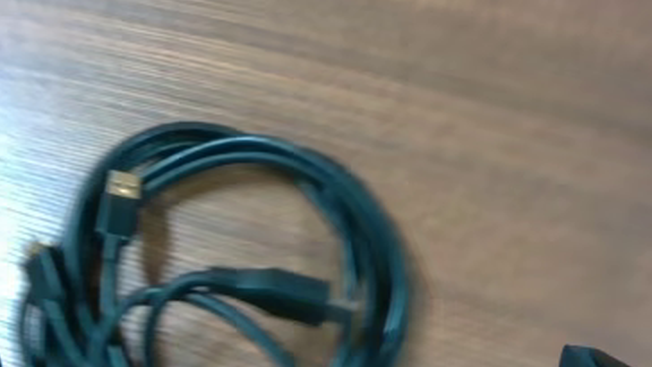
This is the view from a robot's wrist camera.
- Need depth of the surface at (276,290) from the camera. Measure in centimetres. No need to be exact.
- approximately 22 cm
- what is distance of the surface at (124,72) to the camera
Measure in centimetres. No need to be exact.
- approximately 29 cm
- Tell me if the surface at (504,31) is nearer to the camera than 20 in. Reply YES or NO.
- YES
